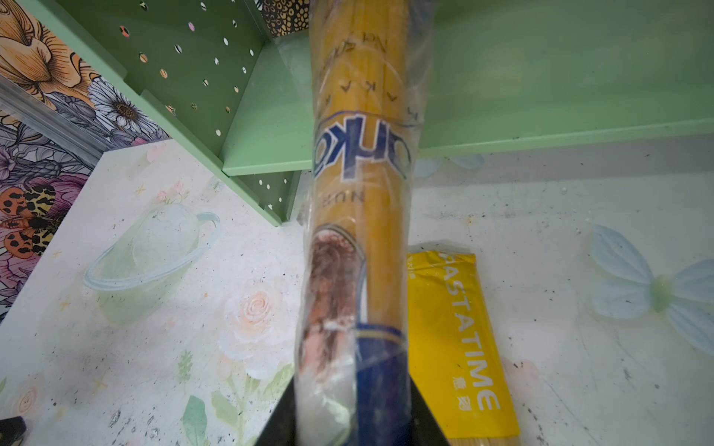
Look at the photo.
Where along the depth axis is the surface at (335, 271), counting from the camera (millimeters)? 70
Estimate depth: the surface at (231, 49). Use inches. 10.5
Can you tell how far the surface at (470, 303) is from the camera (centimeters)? 22.5
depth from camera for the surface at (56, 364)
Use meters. 0.376
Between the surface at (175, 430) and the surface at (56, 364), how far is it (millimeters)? 263
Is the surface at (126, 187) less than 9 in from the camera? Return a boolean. False
